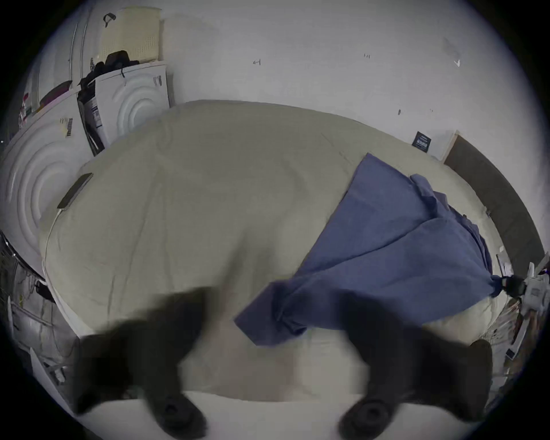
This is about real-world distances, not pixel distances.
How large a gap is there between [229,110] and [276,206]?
62.7cm

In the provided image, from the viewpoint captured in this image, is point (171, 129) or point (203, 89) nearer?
point (171, 129)

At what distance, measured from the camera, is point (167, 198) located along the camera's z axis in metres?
0.221

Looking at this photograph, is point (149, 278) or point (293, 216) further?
point (293, 216)

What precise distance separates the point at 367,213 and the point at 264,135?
32.5 cm

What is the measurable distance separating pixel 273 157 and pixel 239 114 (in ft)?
1.270

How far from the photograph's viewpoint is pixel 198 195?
0.757 feet

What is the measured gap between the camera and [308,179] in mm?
284

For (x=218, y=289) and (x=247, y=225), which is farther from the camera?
(x=247, y=225)

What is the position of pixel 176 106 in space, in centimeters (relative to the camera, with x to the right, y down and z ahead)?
(-58.9, -68.1, 69.7)

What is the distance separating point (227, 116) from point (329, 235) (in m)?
0.574

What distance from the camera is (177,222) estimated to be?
195mm

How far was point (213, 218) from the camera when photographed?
0.207m

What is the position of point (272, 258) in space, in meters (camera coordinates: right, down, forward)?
(-0.003, 0.043, 0.179)

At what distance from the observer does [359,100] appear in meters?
0.764

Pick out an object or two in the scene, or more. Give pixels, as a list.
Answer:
- shirt (268,326)

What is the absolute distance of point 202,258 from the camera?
16.8 cm

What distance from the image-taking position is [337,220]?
227 millimetres
